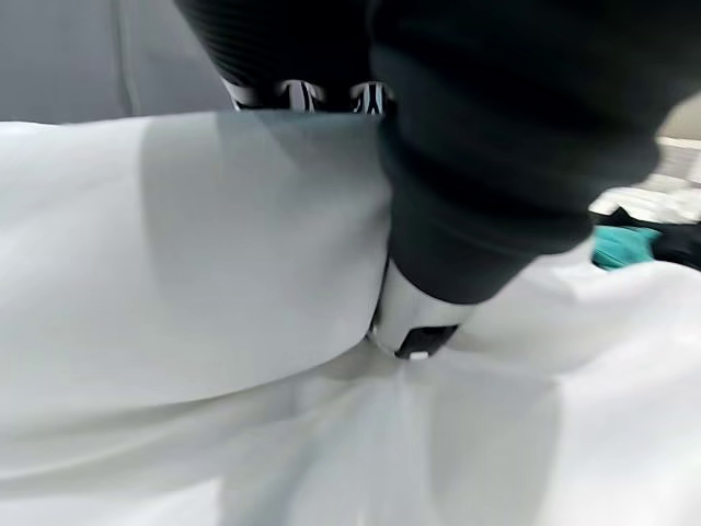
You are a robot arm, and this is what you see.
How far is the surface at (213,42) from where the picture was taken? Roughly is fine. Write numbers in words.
Eight centimetres

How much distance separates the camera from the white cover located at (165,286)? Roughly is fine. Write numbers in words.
Ten centimetres

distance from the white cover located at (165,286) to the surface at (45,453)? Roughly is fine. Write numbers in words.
Seven centimetres

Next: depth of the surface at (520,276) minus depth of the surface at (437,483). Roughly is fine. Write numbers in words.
Four centimetres

